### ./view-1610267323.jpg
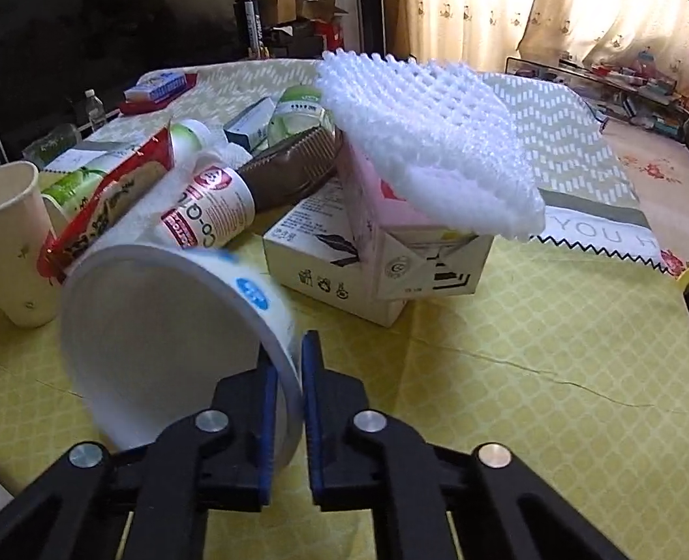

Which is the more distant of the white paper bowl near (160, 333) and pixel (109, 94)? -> Pixel (109, 94).
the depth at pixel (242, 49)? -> 1.81 m.
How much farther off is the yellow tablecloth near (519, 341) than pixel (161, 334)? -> 0.05 m.
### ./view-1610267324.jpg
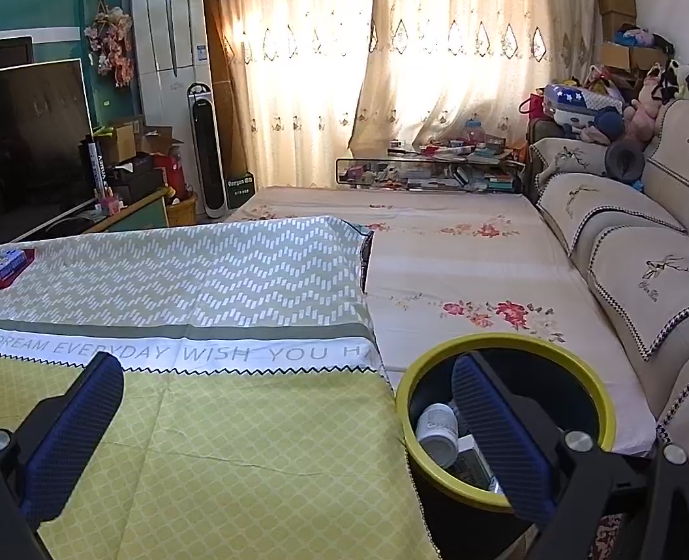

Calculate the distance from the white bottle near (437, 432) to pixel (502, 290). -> 1.18 m.
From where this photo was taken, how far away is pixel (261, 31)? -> 2.47 m.
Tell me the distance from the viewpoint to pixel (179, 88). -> 2.28 m.
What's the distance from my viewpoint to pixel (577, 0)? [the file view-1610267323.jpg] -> 1.79 m.
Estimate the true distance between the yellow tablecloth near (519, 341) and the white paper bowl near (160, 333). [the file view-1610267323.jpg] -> 0.16 m.
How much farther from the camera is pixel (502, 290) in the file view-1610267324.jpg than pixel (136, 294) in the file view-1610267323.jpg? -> 1.30 m.
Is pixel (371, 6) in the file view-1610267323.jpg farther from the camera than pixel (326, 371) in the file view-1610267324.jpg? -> Yep.
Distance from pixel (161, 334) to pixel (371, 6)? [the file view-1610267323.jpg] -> 2.47 m.
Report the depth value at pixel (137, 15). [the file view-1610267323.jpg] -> 1.27 m.
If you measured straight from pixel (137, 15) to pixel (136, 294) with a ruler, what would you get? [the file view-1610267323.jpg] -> 1.79 m.
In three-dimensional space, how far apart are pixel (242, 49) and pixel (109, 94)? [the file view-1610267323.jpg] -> 0.79 m.
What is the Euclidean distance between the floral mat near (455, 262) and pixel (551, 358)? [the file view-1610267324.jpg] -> 1.25 m.
